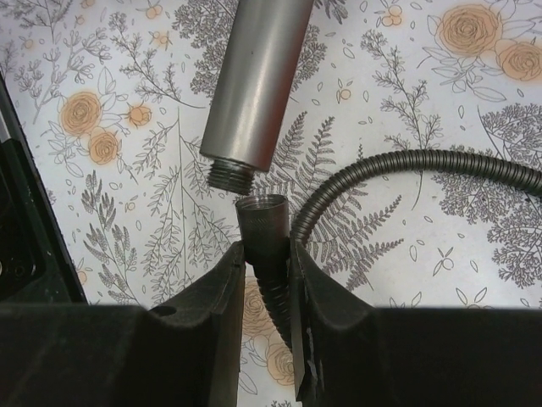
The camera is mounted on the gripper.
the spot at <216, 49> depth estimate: 262 millimeters
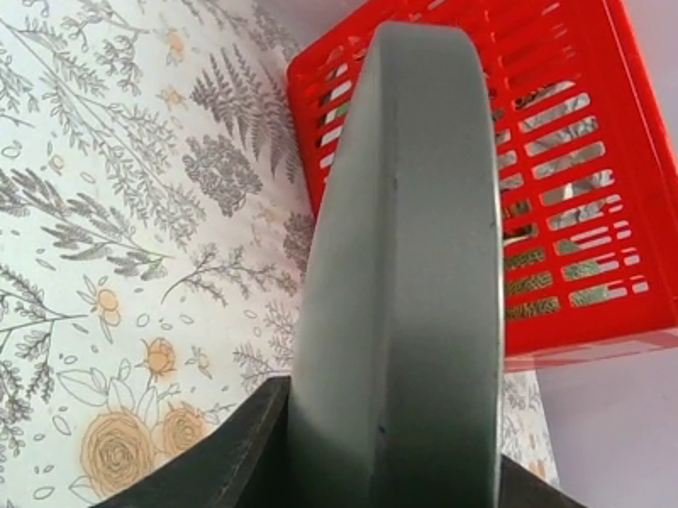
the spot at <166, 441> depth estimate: 310 millimeters
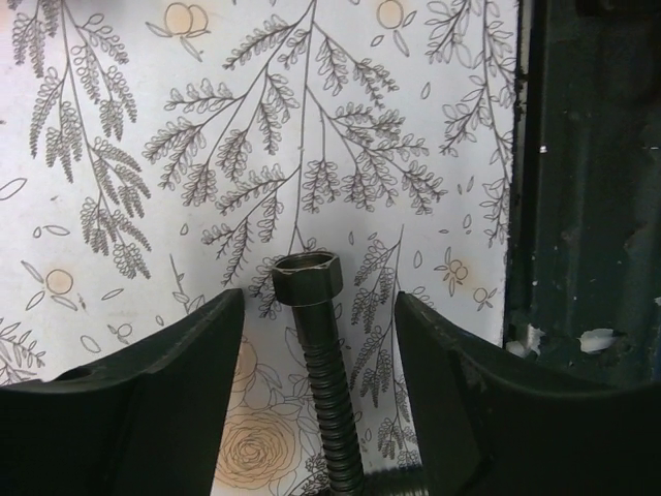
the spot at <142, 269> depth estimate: 146 millimeters
